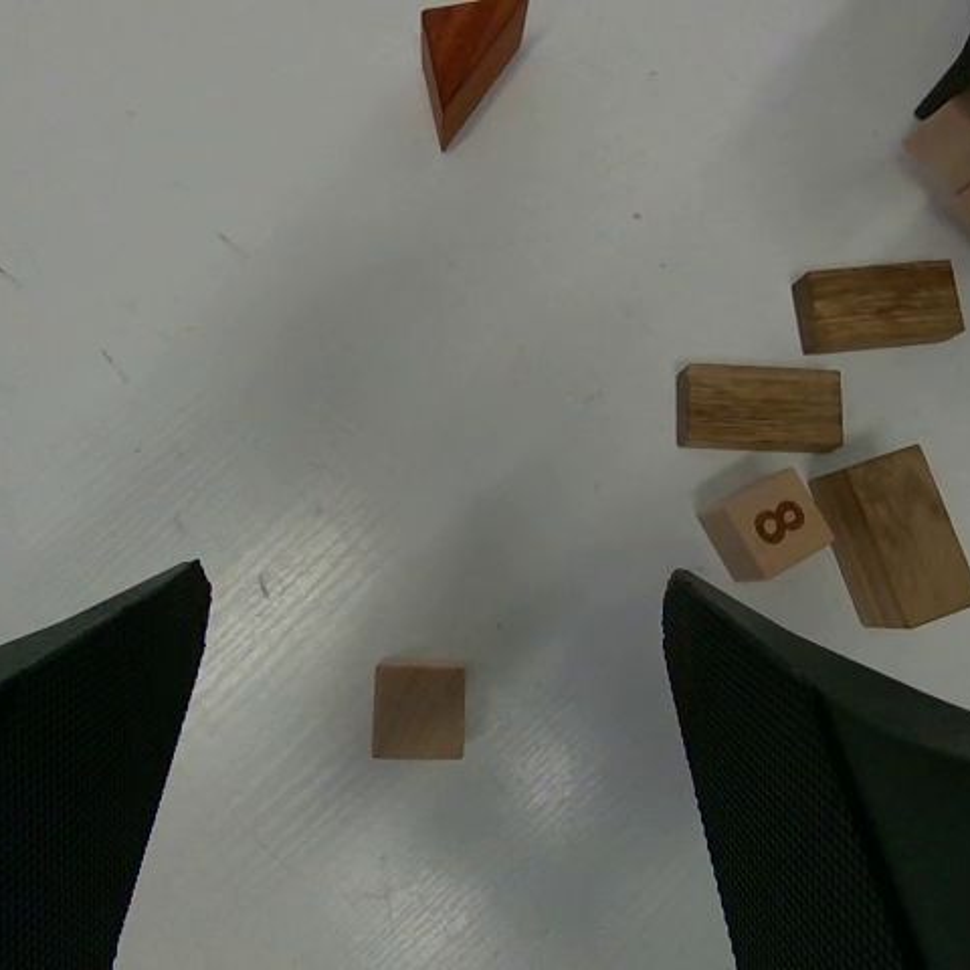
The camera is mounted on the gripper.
Reading the image from its top edge downward, does the reddish-brown wedge come before the tan cube at (768, 526)? Return JSON.
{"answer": "yes"}
If a printed copy of the photo were rotated by 180 degrees twice, where would the tan cube at (768, 526) be, left or right? Return JSON.
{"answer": "right"}
Suppose the gripper grabbed at its current spot and missed the tan cube at (768, 526); from the camera's view, was the tan cube at (768, 526) to the left or right of the miss? Return JSON.
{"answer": "right"}
